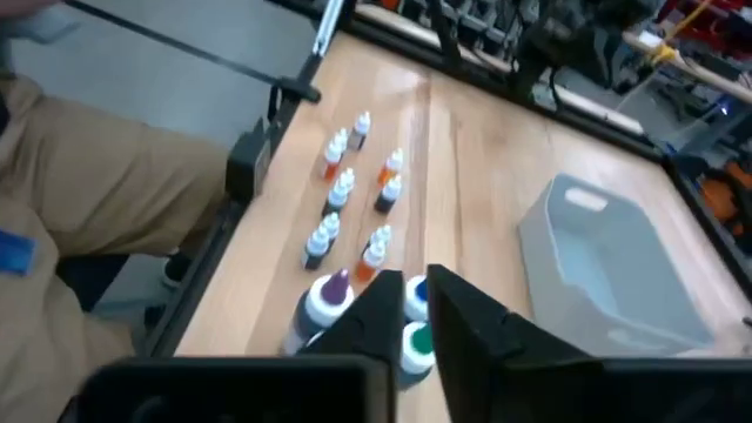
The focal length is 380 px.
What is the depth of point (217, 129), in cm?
155.1
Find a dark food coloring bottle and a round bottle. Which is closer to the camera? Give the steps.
Dark food coloring bottle: at (390, 193), depth ≈ 40.0 cm
Round bottle: at (418, 358), depth ≈ 21.8 cm
Compare the depths: 21.8 < 40.0
Answer: round bottle
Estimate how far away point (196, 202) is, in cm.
68.2
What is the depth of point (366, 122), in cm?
45.5
